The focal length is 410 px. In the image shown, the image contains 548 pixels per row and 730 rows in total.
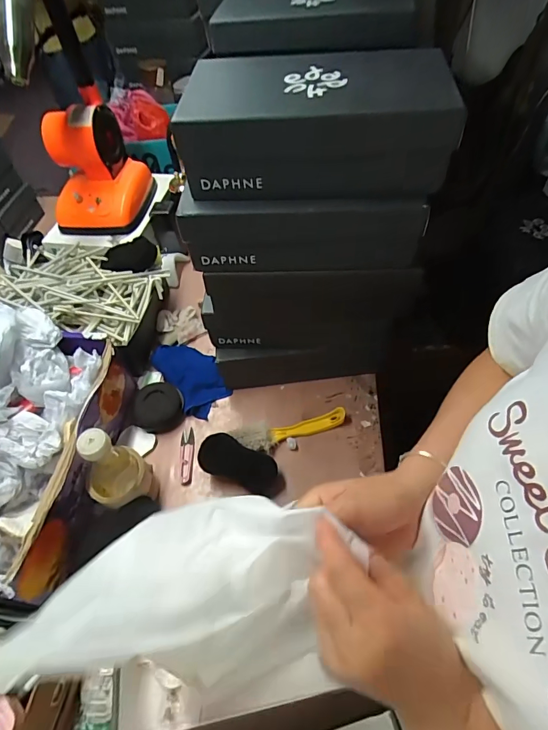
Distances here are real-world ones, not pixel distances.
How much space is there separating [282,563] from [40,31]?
1761 mm

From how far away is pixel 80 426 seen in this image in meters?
0.602

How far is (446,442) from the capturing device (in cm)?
37.2

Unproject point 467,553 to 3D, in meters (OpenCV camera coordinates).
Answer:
(0.132, 0.129, 0.282)

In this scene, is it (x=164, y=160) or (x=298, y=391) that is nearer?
(x=298, y=391)

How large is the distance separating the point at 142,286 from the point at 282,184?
428 millimetres

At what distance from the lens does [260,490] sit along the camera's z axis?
656mm

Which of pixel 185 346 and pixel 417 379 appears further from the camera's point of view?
pixel 417 379

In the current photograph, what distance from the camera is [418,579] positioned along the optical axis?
329mm

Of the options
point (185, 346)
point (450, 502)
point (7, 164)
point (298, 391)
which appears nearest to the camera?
point (450, 502)

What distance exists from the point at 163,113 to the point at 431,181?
865 mm

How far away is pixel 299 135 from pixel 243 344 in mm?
361

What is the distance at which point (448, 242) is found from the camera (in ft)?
3.945

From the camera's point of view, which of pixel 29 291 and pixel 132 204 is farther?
pixel 132 204

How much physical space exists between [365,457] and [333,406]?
10.7 cm

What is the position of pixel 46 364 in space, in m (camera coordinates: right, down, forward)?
(-0.350, 0.000, 0.636)

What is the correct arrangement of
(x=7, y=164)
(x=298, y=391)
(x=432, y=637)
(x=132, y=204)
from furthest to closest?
(x=7, y=164)
(x=132, y=204)
(x=298, y=391)
(x=432, y=637)

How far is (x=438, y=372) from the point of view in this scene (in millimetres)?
1185

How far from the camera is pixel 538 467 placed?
241mm

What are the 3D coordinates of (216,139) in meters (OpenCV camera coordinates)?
(-0.061, -0.240, 0.439)

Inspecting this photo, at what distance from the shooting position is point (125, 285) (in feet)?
2.690

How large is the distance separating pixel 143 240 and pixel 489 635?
2.621ft

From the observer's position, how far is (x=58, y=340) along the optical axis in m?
0.677
